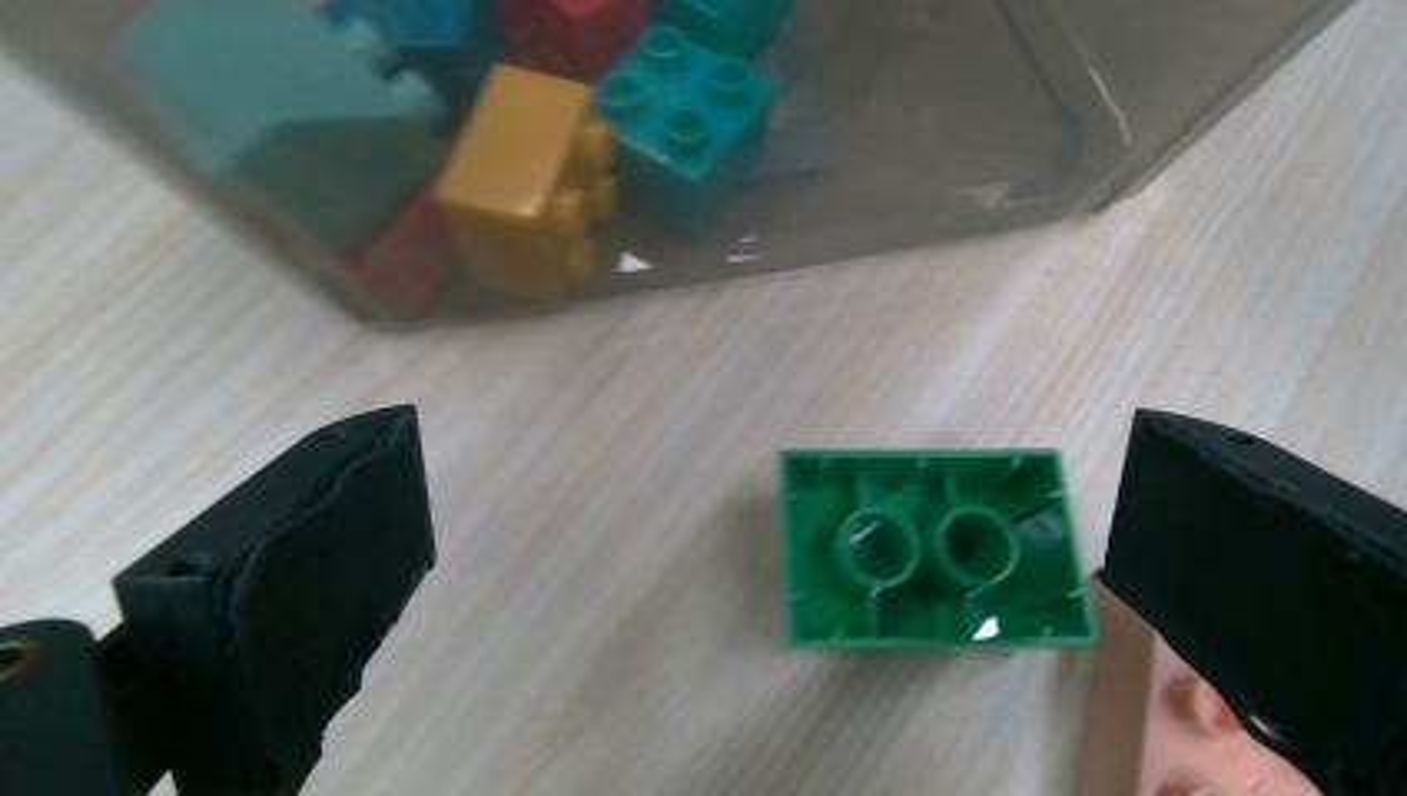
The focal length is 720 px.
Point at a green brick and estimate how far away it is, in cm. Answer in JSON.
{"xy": [930, 548], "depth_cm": 11.7}
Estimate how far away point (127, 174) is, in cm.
17.2
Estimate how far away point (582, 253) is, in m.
0.141
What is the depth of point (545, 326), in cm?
15.7
